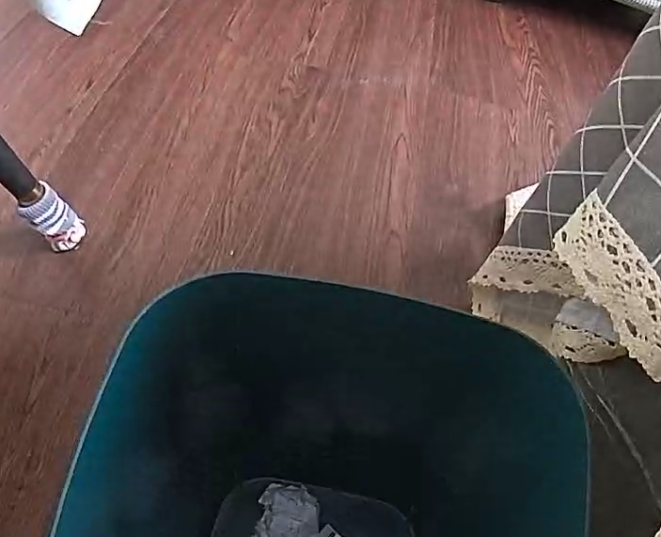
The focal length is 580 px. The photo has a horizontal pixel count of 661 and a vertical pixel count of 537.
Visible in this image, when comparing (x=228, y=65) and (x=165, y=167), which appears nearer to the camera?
(x=165, y=167)

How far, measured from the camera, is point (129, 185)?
0.69m

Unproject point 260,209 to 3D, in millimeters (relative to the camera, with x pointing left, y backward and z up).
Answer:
(79, -674, 70)

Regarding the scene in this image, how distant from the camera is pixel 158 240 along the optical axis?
64.0 centimetres

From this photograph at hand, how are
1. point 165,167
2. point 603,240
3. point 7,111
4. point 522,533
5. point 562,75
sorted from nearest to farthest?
point 603,240 → point 522,533 → point 165,167 → point 7,111 → point 562,75

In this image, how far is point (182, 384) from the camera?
31.0 centimetres

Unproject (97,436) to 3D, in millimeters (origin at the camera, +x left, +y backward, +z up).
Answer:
(101, -227, -71)

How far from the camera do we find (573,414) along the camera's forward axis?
0.815 feet

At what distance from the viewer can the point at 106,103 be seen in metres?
0.79

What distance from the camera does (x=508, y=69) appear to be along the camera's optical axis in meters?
0.90

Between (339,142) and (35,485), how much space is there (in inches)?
21.59

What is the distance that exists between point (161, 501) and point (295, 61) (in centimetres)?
71.3

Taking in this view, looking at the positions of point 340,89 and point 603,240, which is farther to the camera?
point 340,89

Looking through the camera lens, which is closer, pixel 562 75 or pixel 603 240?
pixel 603 240

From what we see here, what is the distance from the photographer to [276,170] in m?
0.71

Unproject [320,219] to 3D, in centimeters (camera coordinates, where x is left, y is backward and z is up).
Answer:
(1.1, -66.9, 5.7)

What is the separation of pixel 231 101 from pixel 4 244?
1.205ft

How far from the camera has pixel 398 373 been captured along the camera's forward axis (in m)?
0.32

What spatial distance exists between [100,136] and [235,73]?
0.733ft

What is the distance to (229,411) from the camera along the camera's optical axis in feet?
1.21

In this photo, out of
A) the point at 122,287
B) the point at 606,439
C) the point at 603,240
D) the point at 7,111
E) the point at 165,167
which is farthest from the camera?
the point at 7,111

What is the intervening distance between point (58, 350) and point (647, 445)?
56.5 cm

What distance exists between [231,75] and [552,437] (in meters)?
0.72
